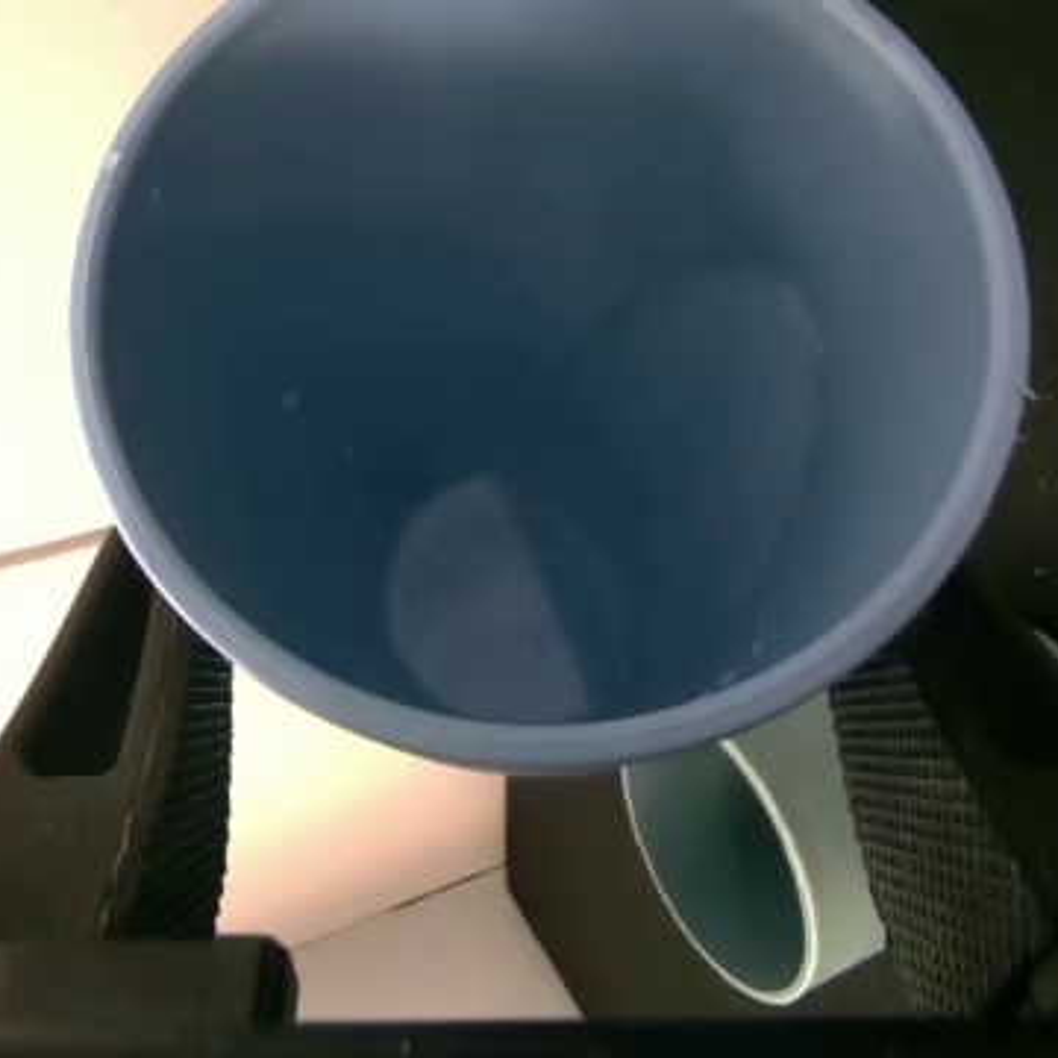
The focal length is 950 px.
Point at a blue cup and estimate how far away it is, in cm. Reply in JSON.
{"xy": [553, 289], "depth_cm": 12.3}
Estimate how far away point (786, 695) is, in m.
0.062
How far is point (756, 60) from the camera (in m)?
0.086
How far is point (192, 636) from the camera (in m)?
0.090
